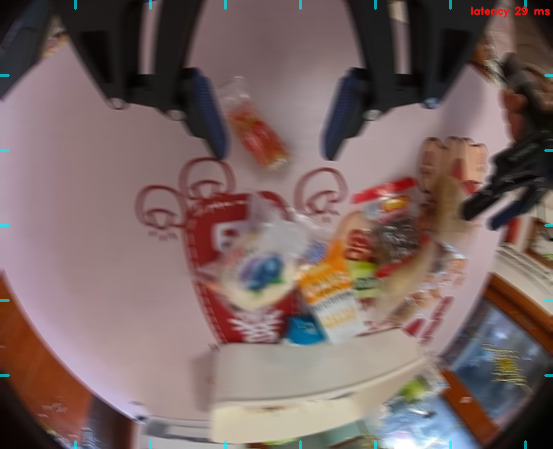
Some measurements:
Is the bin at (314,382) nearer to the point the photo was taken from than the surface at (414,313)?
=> yep
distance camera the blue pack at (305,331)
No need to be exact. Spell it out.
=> nineteen centimetres
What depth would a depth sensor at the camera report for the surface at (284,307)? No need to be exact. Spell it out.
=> twenty centimetres
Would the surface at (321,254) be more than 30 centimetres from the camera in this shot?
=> nope
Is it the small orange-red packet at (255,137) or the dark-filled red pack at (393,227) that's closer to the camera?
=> the small orange-red packet
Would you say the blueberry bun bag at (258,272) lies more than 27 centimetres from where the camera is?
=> nope
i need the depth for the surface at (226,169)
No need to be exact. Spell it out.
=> fifteen centimetres
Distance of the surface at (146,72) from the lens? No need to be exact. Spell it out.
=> twelve centimetres
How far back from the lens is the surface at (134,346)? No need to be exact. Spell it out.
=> nineteen centimetres
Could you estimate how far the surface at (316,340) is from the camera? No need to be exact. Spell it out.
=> twenty centimetres
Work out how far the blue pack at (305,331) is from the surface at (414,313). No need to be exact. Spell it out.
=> seventeen centimetres
